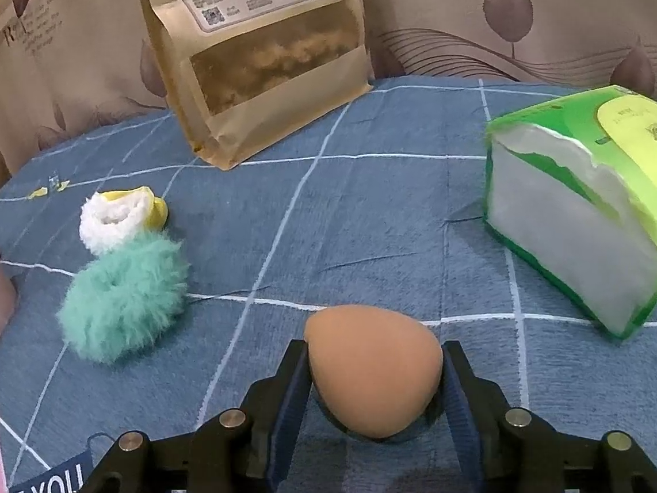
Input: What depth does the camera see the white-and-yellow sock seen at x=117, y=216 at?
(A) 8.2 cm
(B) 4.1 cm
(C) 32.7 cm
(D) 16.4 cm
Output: (D) 16.4 cm
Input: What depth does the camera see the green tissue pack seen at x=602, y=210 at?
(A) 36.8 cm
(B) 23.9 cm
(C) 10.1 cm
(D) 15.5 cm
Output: (C) 10.1 cm
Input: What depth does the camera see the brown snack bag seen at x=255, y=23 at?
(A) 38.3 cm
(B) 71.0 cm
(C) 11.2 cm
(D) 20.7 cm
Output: (D) 20.7 cm
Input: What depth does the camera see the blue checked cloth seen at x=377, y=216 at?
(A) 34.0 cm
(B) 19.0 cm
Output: (B) 19.0 cm
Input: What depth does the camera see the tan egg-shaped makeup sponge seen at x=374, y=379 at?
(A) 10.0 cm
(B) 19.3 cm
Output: (A) 10.0 cm
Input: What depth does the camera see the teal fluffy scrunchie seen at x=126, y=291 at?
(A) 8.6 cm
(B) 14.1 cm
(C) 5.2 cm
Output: (B) 14.1 cm
